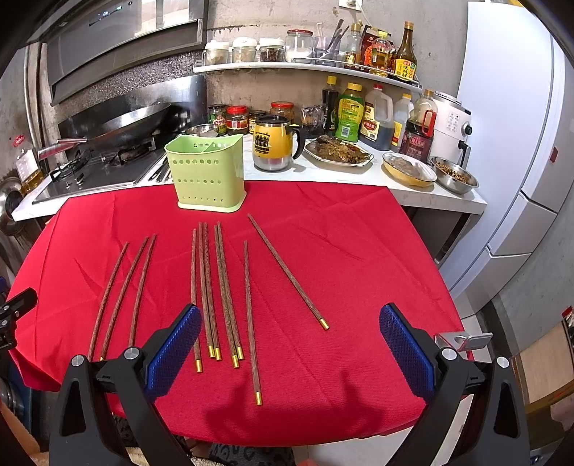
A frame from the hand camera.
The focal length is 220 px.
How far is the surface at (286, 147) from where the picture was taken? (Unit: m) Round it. 0.52 meters.
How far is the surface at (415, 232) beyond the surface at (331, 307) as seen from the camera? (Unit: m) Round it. 0.12 meters.
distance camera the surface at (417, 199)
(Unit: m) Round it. 0.57 meters.
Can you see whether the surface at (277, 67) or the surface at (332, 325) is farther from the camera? The surface at (277, 67).
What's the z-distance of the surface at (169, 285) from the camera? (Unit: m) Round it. 0.29 meters.
